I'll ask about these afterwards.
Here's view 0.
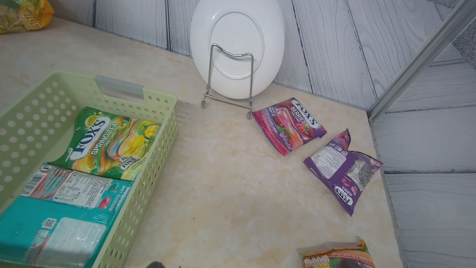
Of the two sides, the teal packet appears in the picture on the left.
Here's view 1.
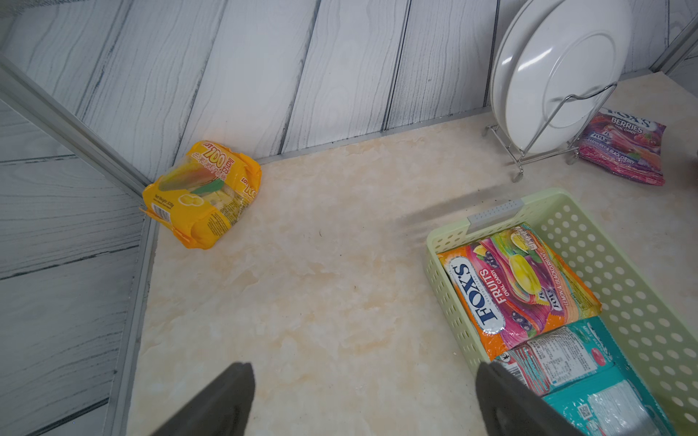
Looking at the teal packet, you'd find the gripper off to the left in this shot.
